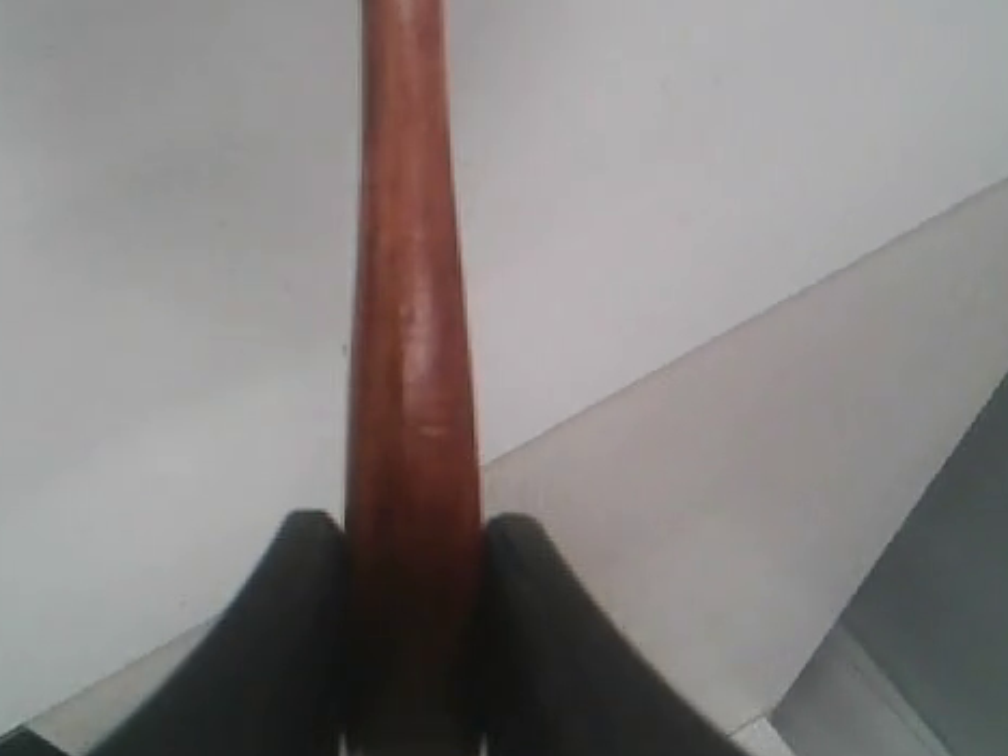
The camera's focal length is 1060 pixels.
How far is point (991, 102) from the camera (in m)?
0.458
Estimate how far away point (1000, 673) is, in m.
1.277
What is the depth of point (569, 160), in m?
0.333
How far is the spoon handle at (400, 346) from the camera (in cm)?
11.9
